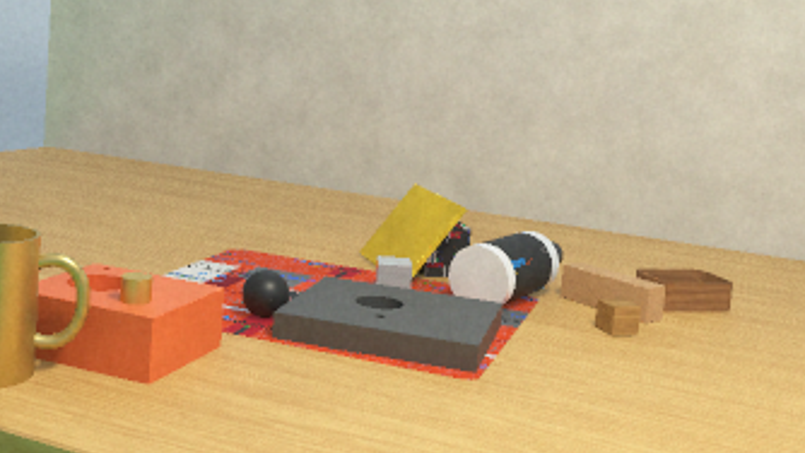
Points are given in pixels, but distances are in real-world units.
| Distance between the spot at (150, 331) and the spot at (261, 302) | 185 millimetres |
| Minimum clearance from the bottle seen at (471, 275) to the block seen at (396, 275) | 36 millimetres |
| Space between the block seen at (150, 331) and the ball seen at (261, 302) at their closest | 76 millimetres |
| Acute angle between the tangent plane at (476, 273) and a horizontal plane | 90° |
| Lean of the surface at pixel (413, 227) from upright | 36° |
